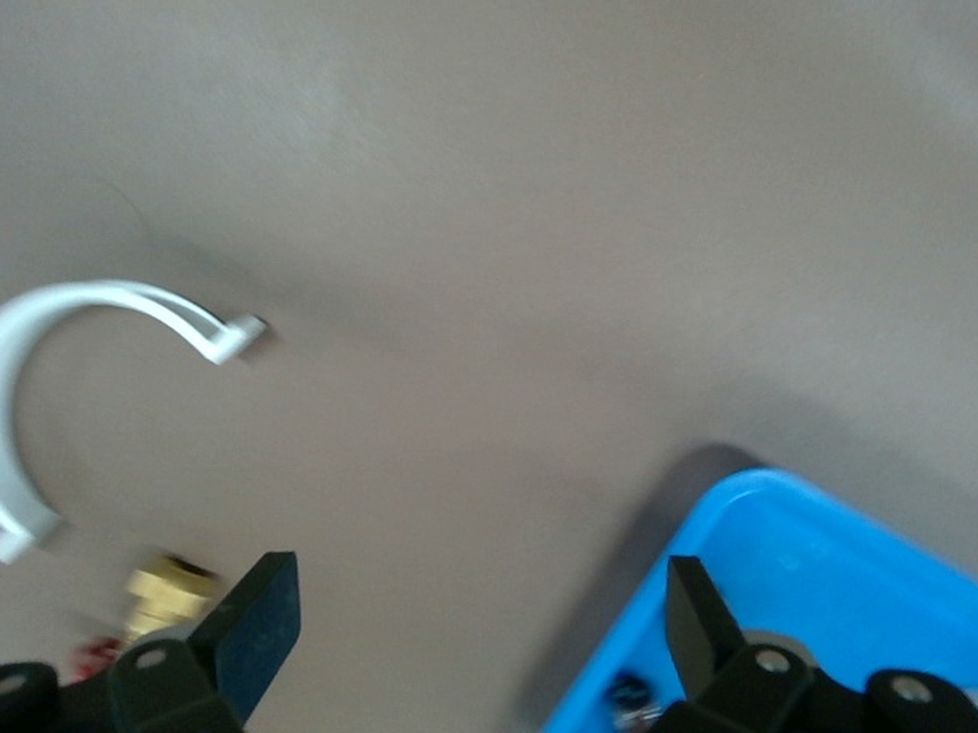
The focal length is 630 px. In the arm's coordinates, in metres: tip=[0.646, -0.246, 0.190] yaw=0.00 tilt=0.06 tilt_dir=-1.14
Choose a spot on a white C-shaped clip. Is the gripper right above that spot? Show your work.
White C-shaped clip: pixel (10, 346)
Where the gripper would land: (494, 411)
Error right in the picture ≈ -0.256 m
Error up in the picture ≈ 0.046 m
Picture right, in the arm's axes = (cos(yaw), sin(yaw)) = (cos(0.00), sin(0.00)) = (1.000, 0.000)
Picture up, in the arm's axes = (-sin(yaw), cos(yaw)) = (0.000, 1.000)
Move = error right × picture right + error up × picture up = -0.256 × (1.000, 0.000) + 0.046 × (0.000, 1.000) = (-0.256, 0.046) m
New position = tip + move = (0.646, -0.246) + (-0.256, 0.046) = (0.390, -0.200) m
Length of the move = √((-0.256)² + 0.046²) = 0.260 m
Lined up (within 0.02 m)? 0.260 ≥ 0.02, so no
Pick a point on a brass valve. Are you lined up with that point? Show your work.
Brass valve: pixel (168, 594)
Where the gripper would land: (494, 411)
Error right in the picture ≈ -0.185 m
Error up in the picture ≈ -0.097 m
Picture right, in the arm's axes = (cos(yaw), sin(yaw)) = (cos(0.00), sin(0.00)) = (1.000, 0.000)
Picture up, in the arm's axes = (-sin(yaw), cos(yaw)) = (0.000, 1.000)
Move = error right × picture right + error up × picture up = -0.185 × (1.000, 0.000) + (-0.097) × (0.000, 1.000) = (-0.185, -0.097) m
New position = tip + move = (0.646, -0.246) + (-0.185, -0.097) = (0.461, -0.343) m
Length of the move = √((-0.185)² + (-0.097)²) = 0.209 m
Lined up (within 0.02 m)? 0.209 ≥ 0.02, so no
